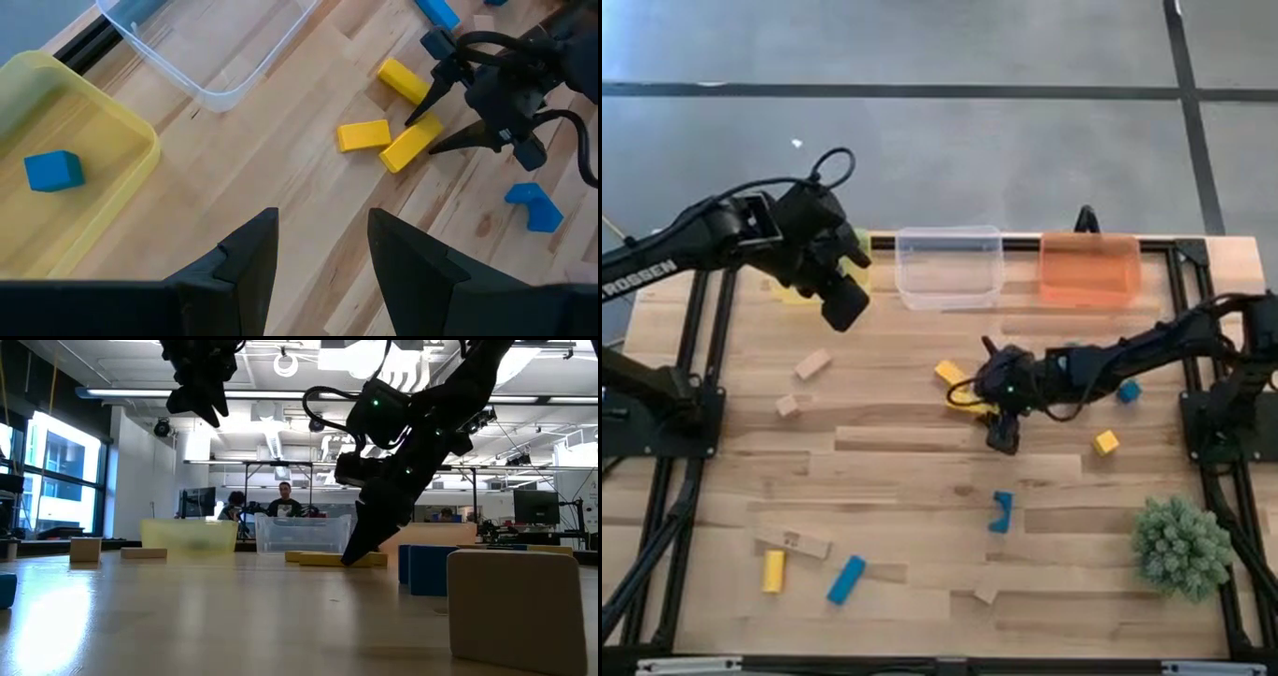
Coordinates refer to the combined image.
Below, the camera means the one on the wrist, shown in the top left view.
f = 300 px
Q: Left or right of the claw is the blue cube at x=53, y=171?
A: Left
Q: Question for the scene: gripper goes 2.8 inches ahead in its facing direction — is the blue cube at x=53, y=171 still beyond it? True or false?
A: True
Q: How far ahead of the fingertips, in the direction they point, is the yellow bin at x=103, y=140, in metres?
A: About 0.193 metres
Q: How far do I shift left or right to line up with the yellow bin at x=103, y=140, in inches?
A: Left 8.2 inches
